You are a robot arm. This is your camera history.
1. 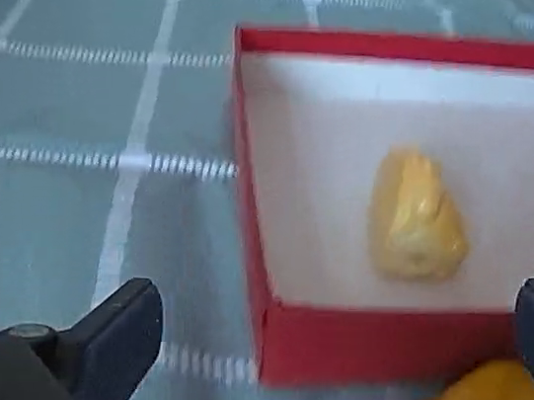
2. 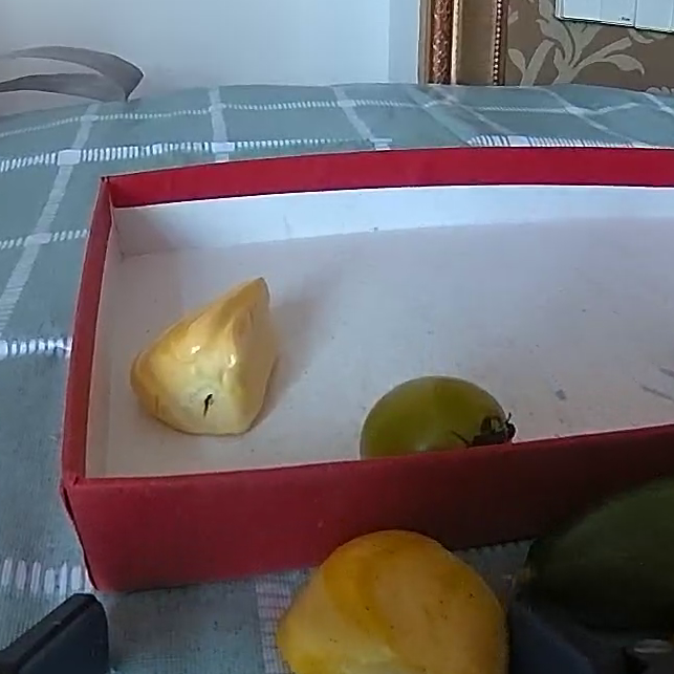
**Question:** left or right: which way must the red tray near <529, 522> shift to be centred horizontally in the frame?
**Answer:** Left

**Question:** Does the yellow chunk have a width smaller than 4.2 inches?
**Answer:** Yep

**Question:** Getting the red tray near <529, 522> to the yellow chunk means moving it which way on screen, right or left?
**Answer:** Left

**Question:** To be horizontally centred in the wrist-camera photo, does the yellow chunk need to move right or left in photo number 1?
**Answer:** Left

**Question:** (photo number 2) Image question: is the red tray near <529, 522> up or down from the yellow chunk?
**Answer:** Down

